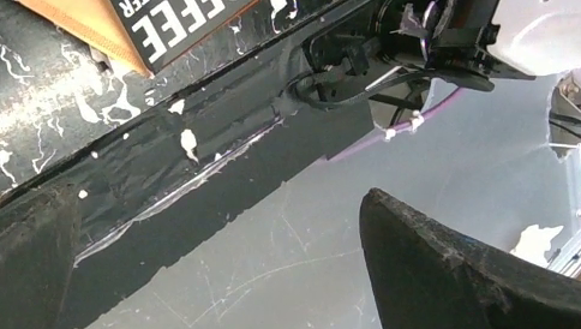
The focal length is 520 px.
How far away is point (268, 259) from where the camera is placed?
1.597 feet

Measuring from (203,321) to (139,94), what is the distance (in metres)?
0.21

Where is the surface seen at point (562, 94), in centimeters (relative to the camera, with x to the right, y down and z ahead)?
(34.8, -9.2, 71.0)

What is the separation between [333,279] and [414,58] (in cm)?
23.5

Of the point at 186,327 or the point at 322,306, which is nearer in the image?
the point at 186,327

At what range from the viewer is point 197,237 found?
432 millimetres

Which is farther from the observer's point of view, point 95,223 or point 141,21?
point 95,223

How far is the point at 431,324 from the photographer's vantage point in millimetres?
106

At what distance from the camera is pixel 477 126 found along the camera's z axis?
627 mm

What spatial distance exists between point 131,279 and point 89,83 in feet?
0.52

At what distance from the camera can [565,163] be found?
0.77m

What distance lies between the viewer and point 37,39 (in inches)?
12.53

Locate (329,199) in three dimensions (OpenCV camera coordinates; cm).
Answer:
(3.6, 3.4, 51.5)

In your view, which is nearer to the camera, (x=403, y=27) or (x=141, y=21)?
(x=141, y=21)

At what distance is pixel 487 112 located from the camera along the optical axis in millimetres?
632

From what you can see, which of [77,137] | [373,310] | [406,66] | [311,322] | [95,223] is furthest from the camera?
[373,310]

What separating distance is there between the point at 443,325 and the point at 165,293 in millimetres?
361

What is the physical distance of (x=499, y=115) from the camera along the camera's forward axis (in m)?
0.65

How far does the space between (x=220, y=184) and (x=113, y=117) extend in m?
0.11

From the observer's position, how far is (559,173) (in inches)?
30.15

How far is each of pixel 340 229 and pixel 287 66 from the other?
0.18 meters

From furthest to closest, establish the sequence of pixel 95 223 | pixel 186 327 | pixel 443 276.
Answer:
pixel 186 327
pixel 95 223
pixel 443 276

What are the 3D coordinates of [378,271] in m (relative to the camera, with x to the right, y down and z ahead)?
(0.022, 0.028, 0.140)
